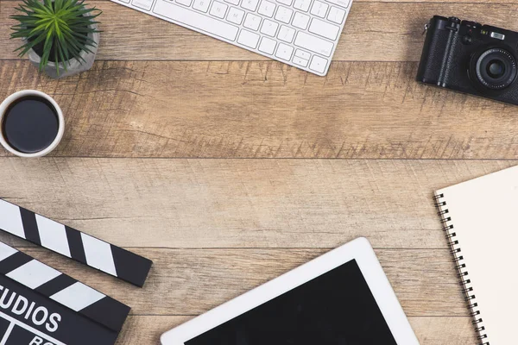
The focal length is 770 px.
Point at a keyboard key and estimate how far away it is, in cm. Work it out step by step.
Position in the image: (313, 44)
Endpoints: (296, 37), (331, 50)
Span in pixels = √((331 - 296)² + (50 - 37)²) = 37 px
Real span ≈ 3.8 cm
Depth = focal length · real span / span in pixels = 770 · 3.8 / 37 = 79.1 cm
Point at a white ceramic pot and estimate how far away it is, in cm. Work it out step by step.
Position in the image: (72, 62)
Endpoints: (38, 67), (97, 50)
Span in pixels = √((97 - 38)² + (67 - 50)²) = 61 px
Real span ≈ 6.1 cm
Depth = focal length · real span / span in pixels = 770 · 6.1 / 61 = 77.0 cm
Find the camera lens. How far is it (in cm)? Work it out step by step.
Position in the image: (495, 69)
Endpoints: (476, 64), (516, 73)
Span in pixels = √((516 - 476)² + (73 - 64)²) = 41 px
Real span ≈ 4.1 cm
Depth = focal length · real span / span in pixels = 770 · 4.1 / 41 = 77.0 cm
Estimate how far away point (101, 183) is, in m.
0.785
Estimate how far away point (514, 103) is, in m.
0.779
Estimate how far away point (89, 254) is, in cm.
77.4
